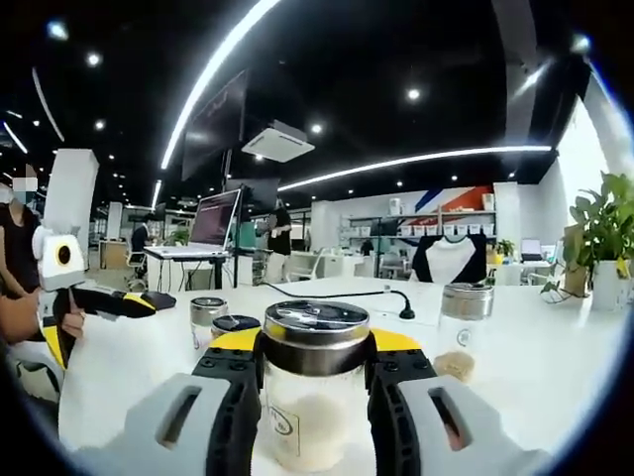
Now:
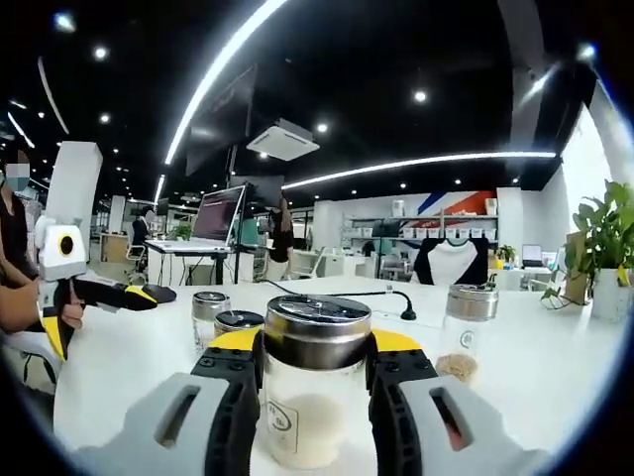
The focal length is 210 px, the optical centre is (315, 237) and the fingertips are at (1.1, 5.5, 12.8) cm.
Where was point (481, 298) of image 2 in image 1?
[476, 296]
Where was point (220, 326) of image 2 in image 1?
[218, 332]
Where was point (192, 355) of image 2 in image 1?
[191, 360]
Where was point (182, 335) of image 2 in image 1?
[181, 341]
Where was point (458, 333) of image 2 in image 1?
[454, 332]
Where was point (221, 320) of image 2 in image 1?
[218, 326]
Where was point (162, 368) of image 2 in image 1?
[162, 372]
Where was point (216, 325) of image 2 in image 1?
[213, 331]
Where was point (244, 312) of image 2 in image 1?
[242, 317]
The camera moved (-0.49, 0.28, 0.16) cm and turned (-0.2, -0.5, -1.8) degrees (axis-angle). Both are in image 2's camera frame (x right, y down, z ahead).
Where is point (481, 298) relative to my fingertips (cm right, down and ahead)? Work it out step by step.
Same point in image 1: (476, 296)
Lens distortion: too large to triangulate
Depth by eye ≈ 12.8 cm
Right of the camera ≈ 13.9 cm
Down from the camera ≈ 5.0 cm
From the fingertips = (right, down, depth) - fingertips = (13.9, 5.0, 12.8) - (1.1, 5.5, 12.8) = (12.8, -0.5, 0.0) cm
Between the fingers? no
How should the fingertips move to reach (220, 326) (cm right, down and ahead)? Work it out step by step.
Same point in image 1: (218, 332)
Lens distortion: too large to triangulate
Depth by eye ≈ 14.0 cm
Right of the camera ≈ -7.3 cm
Down from the camera ≈ 6.9 cm
From the fingertips = (right, down, depth) - fingertips = (-7.3, 6.9, 14.0) - (1.1, 5.5, 12.8) = (-8.4, 1.4, 1.2) cm
Between the fingers? no
